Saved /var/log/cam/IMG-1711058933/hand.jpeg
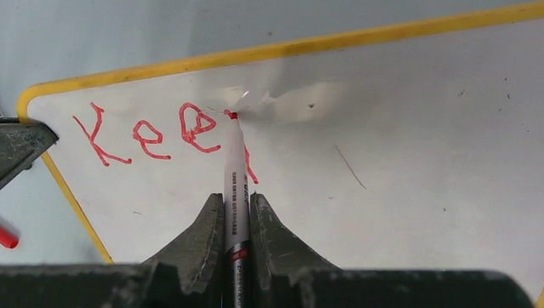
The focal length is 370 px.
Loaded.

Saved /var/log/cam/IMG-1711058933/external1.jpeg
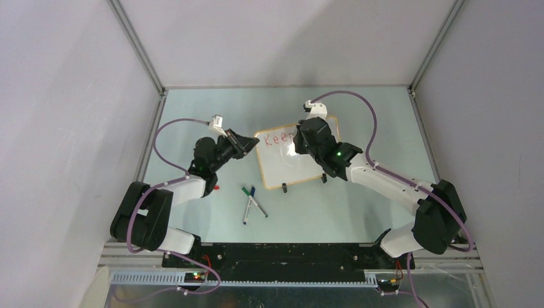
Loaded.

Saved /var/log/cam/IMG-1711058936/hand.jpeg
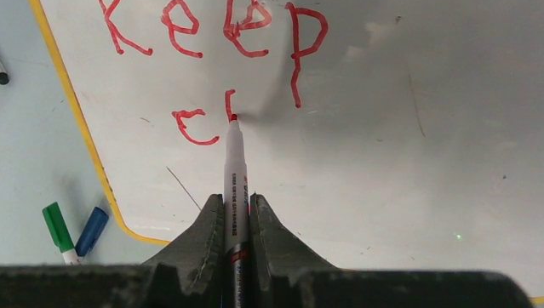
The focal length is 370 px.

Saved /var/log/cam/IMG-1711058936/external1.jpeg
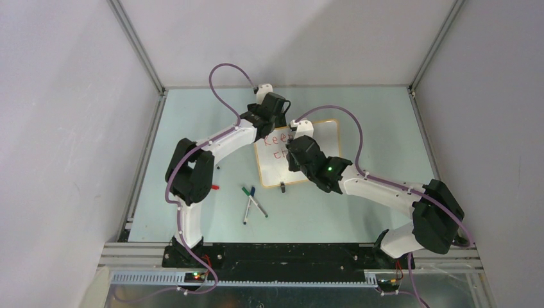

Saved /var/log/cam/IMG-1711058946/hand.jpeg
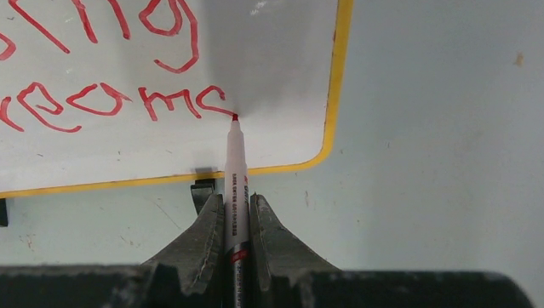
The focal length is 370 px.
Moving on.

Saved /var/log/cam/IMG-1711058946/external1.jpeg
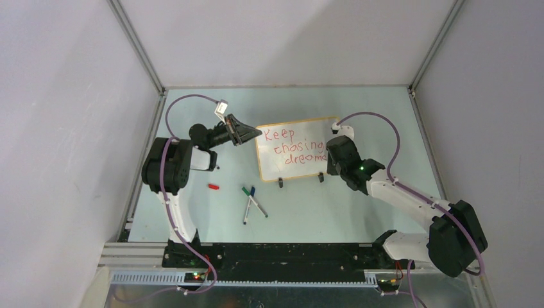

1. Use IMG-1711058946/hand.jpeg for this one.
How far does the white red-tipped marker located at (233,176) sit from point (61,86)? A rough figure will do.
90 millimetres.
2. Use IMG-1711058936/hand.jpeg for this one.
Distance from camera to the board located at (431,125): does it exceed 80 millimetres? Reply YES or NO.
YES.
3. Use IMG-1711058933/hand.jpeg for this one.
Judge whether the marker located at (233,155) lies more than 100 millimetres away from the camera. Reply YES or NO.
YES.
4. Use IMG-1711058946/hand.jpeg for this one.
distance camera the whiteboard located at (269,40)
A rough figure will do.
152 millimetres.
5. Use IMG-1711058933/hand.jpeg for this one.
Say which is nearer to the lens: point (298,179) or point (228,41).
Point (298,179).
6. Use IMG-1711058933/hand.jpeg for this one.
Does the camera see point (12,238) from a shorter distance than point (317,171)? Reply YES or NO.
NO.
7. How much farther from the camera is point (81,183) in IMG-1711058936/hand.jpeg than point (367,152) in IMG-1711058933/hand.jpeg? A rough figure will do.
114 millimetres.
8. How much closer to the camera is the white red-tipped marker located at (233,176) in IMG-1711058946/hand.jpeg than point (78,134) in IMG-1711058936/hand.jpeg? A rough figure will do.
166 millimetres.
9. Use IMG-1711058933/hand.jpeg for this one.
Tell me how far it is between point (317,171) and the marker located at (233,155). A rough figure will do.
61 millimetres.
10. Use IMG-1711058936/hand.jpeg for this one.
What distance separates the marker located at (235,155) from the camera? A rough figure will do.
153 millimetres.
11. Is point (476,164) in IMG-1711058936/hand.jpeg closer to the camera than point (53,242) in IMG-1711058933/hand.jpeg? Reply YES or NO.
YES.
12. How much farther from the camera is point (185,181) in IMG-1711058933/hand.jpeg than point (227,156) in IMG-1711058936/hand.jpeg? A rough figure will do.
59 millimetres.
